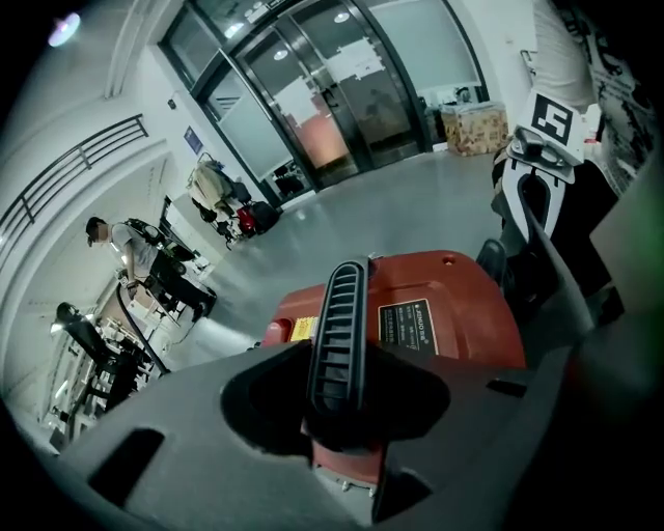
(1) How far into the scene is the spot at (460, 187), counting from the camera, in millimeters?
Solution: Roughly 859 mm
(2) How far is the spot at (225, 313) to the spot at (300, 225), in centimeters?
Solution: Roughly 119.2 cm
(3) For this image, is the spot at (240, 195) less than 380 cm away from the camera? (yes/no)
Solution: Yes
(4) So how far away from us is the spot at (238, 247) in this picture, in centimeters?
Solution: Roughly 271.6 cm
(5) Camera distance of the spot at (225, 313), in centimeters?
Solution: Roughly 122.2 cm
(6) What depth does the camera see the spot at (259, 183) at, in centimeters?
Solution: Roughly 252.4 cm
